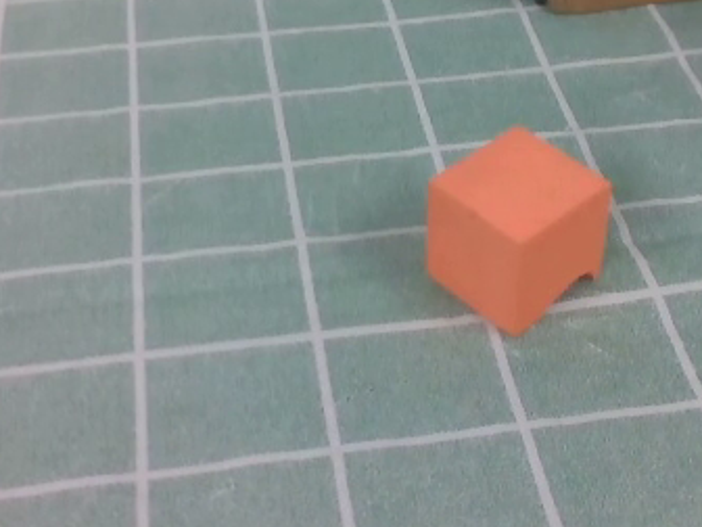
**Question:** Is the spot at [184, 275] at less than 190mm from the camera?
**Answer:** No

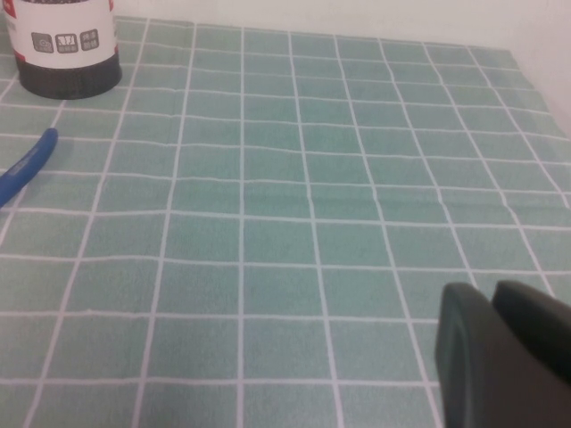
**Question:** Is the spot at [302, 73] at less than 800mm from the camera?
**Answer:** Yes

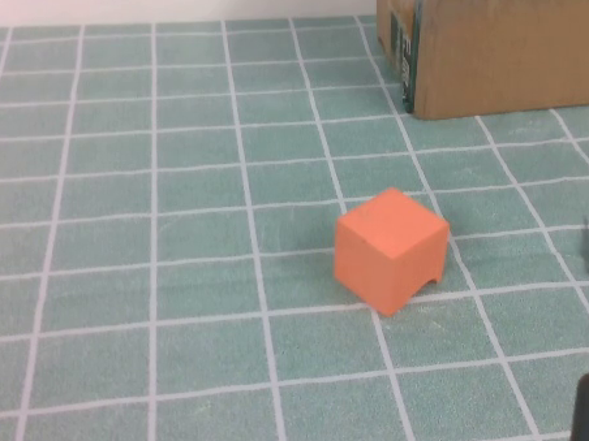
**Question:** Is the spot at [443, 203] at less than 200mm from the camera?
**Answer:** No

